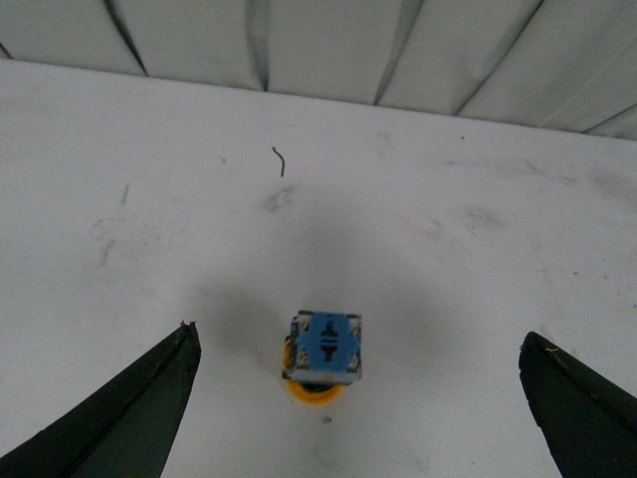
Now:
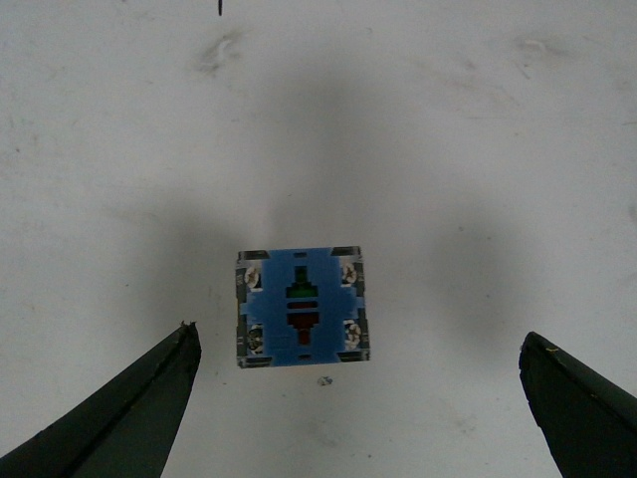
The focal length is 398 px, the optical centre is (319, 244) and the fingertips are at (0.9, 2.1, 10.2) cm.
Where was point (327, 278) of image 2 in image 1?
[343, 329]
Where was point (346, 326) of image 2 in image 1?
[351, 355]
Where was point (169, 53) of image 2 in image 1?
[248, 196]
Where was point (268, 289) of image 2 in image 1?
[311, 331]
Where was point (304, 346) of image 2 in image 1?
[328, 361]
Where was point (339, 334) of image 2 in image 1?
[347, 358]
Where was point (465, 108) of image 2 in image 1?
[433, 249]
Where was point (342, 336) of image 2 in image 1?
[348, 359]
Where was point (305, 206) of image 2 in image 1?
[323, 300]
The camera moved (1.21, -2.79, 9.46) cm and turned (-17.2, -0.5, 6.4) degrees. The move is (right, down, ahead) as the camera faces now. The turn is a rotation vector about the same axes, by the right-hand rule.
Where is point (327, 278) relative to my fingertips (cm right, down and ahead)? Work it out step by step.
In image 1: (343, 329)
Lens distortion: small
With the camera's turn undone = (343, 329) rotated by (17.2, 0.5, -6.4) degrees = (349, 205)
Shift in y = 205 − 278 = -73 px
Pixels from centre = 205 − 244 = -39 px
Depth = (focal length × move down − pixels from centre × move ahead) ÷ shift = (398 × (-2.79) − (-39) × 9.46) ÷ (-73) = (-1110.42 − (-368.94)) ÷ (-73) = -741.48 ÷ (-73) = 10.2 cm
Right of the camera = (x − centre x) × depth ÷ focal length = (327 − 319) × 10.2 ÷ 398 = 0.2 cm
Down from the camera = (y − centre y) × depth ÷ focal length = (278 − 244) × 10.2 ÷ 398 = 0.9 cm
Offset = (right, down, depth) − fingertips = (0.2, 0.9, 10.2) − (0.9, 2.1, 10.2) = (-0.7, -1.2, 0.0) cm
Between the fingers? maybe
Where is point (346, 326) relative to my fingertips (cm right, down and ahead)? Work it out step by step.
In image 1: (351, 355)
Lens distortion: small
With the camera's turn undone = (351, 355) rotated by (17.2, 0.5, -6.4) degrees = (359, 229)
Shift in y = 229 − 326 = -97 px
Pixels from centre = 229 − 244 = -15 px
Depth = (focal length × move down − pixels from centre × move ahead) ÷ shift = (398 × (-2.79) − (-15) × 9.46) ÷ (-97) = (-1110.42 − (-141.9)) ÷ (-97) = -968.52 ÷ (-97) = 10.0 cm
Right of the camera = (x − centre x) × depth ÷ focal length = (346 − 319) × 10.0 ÷ 398 = 0.7 cm
Down from the camera = (y − centre y) × depth ÷ focal length = (326 − 244) × 10.0 ÷ 398 = 2.1 cm
Offset = (right, down, depth) − fingertips = (0.7, 2.1, 10.0) − (0.9, 2.1, 10.2) = (-0.2, 0.0, -0.2) cm
Between the fingers? yes
